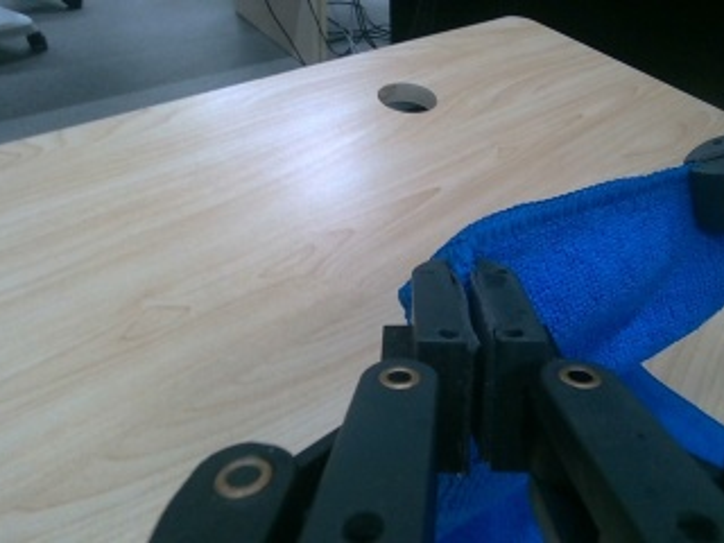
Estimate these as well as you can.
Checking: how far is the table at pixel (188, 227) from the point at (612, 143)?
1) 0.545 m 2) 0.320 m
2
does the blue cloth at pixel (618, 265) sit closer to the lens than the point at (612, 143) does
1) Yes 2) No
1
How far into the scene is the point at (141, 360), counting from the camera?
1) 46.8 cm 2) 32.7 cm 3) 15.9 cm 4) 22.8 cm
4
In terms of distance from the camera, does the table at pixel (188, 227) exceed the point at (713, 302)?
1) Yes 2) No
1
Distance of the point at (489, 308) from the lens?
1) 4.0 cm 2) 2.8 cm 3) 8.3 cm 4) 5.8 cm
3
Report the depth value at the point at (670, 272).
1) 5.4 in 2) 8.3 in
1
